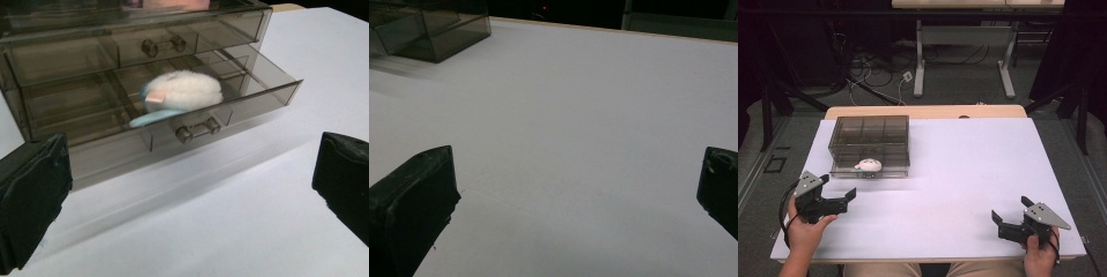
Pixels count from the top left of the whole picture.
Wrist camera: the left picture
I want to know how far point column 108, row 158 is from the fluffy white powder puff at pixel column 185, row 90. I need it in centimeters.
7.0

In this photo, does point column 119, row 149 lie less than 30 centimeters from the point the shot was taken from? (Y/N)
Y

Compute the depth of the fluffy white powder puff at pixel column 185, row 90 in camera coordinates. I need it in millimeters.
174

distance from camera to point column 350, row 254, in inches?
7.3

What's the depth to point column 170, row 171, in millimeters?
216

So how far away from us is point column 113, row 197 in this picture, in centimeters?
19.3

